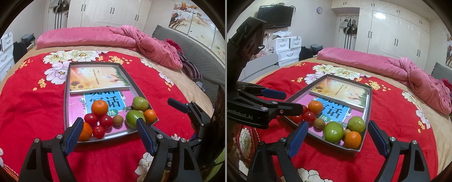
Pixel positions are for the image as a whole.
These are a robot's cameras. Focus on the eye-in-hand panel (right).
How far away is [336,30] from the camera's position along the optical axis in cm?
266.7

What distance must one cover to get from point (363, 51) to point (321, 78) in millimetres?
2464

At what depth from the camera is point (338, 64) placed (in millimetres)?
715

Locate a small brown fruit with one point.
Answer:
(347, 131)

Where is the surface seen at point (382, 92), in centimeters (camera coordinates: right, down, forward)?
(20.4, -2.6, 36.8)

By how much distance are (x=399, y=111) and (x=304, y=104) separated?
339 millimetres

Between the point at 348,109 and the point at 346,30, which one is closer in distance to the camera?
the point at 348,109

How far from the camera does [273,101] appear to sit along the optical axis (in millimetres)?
80

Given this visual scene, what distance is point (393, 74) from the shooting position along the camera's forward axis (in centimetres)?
60.6

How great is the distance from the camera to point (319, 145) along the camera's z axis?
0.534 ft

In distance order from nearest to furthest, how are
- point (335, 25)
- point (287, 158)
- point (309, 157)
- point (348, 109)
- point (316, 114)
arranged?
point (287, 158), point (309, 157), point (316, 114), point (348, 109), point (335, 25)

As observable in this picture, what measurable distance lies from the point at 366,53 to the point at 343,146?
1252 mm

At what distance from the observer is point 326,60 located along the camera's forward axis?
2.560 feet

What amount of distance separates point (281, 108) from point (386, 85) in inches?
18.71

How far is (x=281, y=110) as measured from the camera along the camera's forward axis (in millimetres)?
85

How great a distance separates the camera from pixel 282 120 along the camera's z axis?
193mm

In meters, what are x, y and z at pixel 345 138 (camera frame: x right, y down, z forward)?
(0.012, 0.078, 0.150)

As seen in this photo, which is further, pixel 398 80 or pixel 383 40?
pixel 383 40
